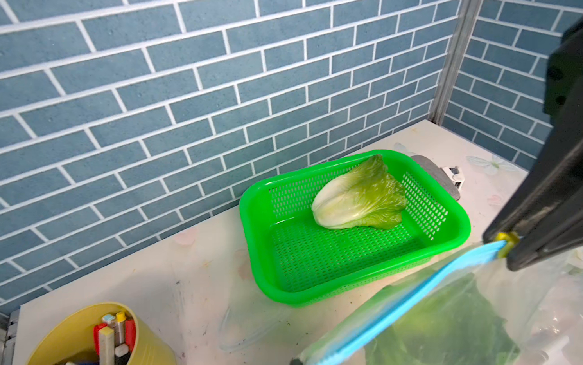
Relative to the camera, the spot at 162,181 sits at a depth of 21.2 in.
The distance between the lens and the spot at 393,40 is 25.8 in.
The segment joining the spot at 134,268 and the spot at 557,221 has a length of 24.7 in.
Seen from the camera, the spot at 215,205 lies at a depth of 24.7 in.
Seen from the camera, the spot at 276,149 lies at a depth of 25.1 in.
The range from the camera to the spot at 497,172 is 25.8 in.
The photo places the spot at 557,221 at a depth of 4.2 in.
The distance separating the spot at 497,172 and the spot at 276,149 is roughly 22.3 in.
